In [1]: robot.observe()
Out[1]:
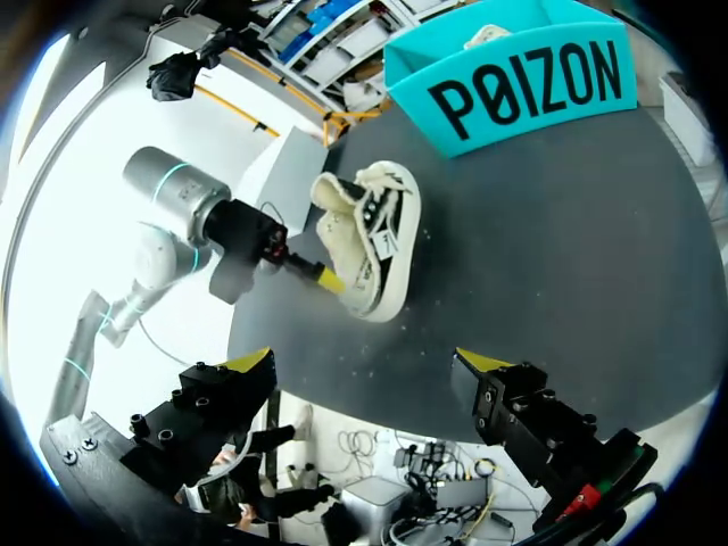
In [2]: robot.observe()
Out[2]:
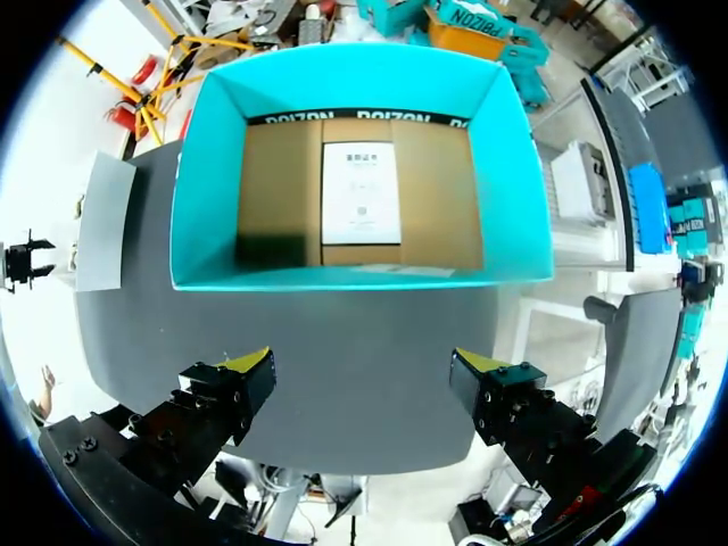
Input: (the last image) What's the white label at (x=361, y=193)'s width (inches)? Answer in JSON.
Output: {"result_in": 4.4}
